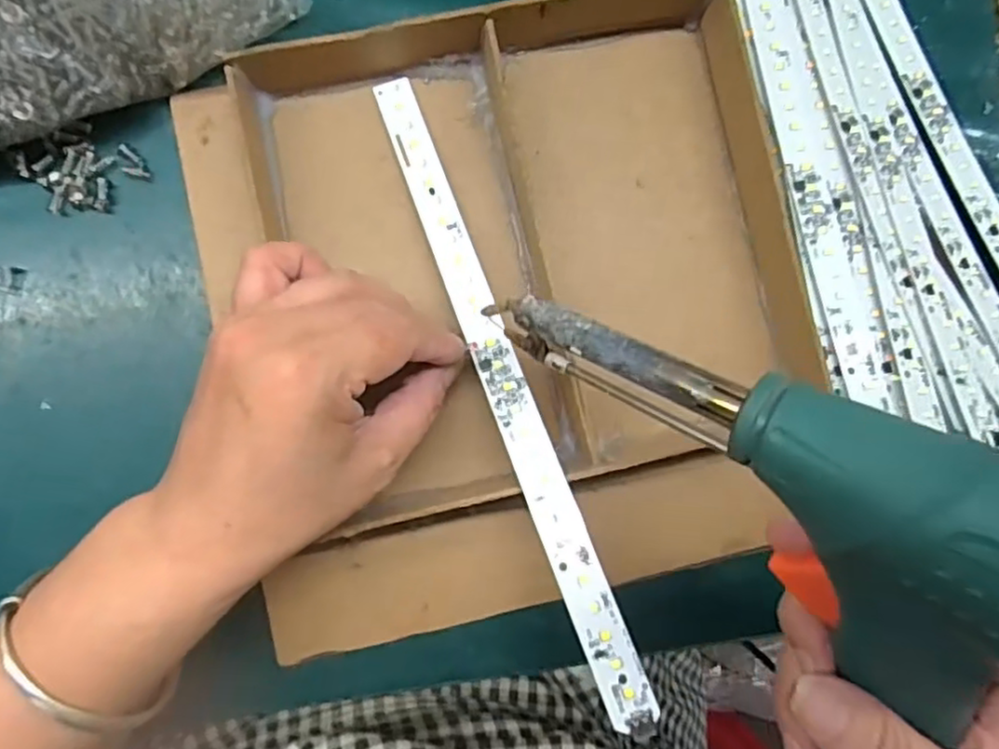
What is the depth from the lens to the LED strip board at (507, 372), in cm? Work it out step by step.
Edge pixels: (381, 82), (640, 731)
Physical size parallel to the image plane ≈ 28.8 cm
Apparent size = √((640 − 381)² + (731 − 82)²) = 699 px
Focal length ≈ 660 px
Distance = focal length × physical size ÷ apparent size = 660 × 28.8 ÷ 699 = 27.2 cm
